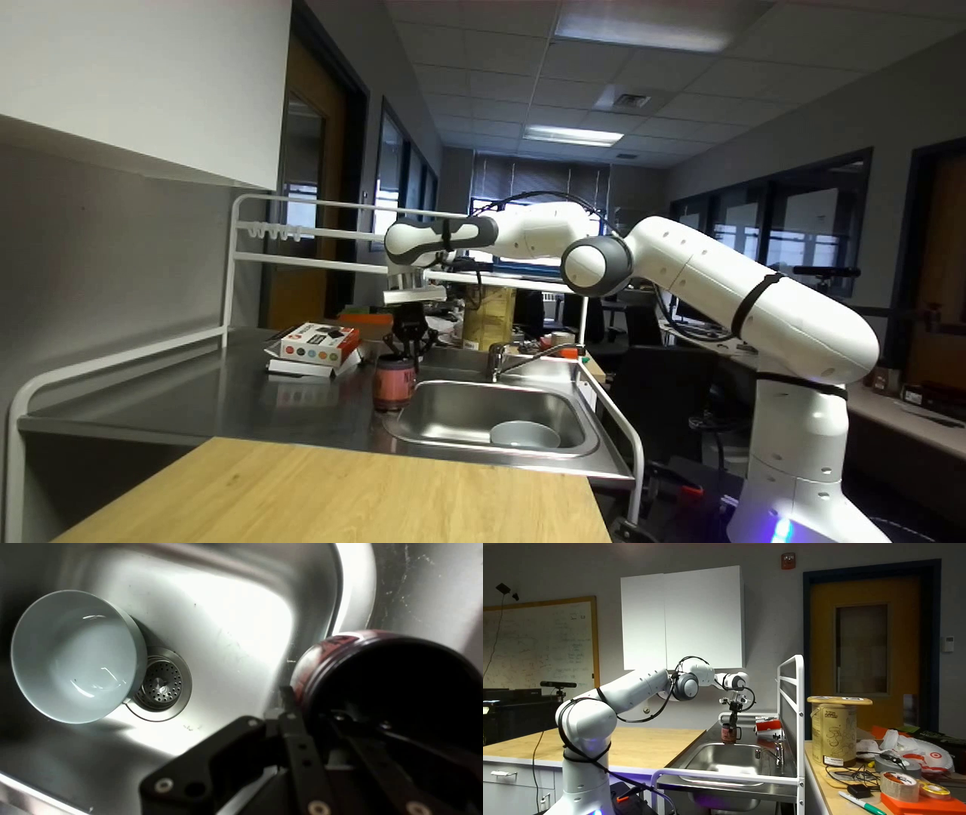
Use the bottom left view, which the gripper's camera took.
**The pale bowl at 76,656 width, in centimeters? No need to be exact.**
Approximately 18 centimetres.

